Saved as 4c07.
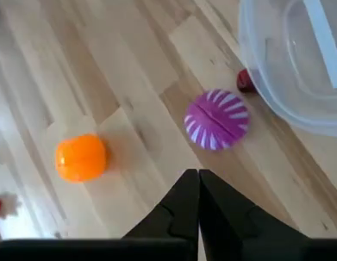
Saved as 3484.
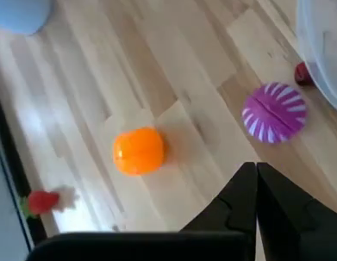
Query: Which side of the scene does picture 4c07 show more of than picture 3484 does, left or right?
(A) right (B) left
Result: (A) right
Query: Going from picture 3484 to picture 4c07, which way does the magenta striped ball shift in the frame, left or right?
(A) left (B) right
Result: (A) left
